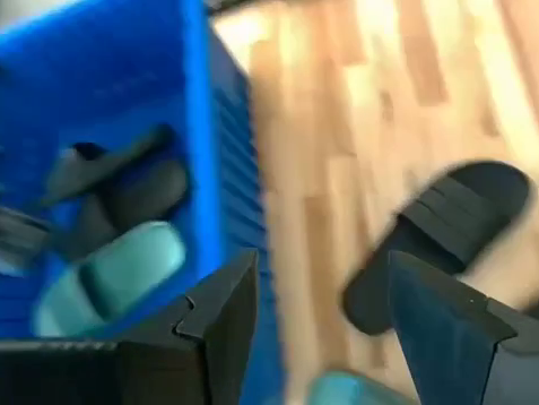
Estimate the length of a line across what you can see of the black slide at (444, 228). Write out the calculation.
Actual size ≈ 25.6 cm
Edge pixels: (351, 322), (508, 165)
Apparent size = √((508 − 351)² + (322 − 165)²) = 222 px
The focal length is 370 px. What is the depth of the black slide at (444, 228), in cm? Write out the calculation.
Distance from the camera = focal length × actual size ÷ apparent size = 370 × 25.6 ÷ 222 = 42.7 cm
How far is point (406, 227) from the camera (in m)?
0.435
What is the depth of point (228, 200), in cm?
39.9
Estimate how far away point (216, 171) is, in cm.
35.4
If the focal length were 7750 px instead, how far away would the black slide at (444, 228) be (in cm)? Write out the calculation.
Distance from the camera = focal length × actual size ÷ apparent size = 7750 × 25.6 ÷ 222 = 893.7 cm
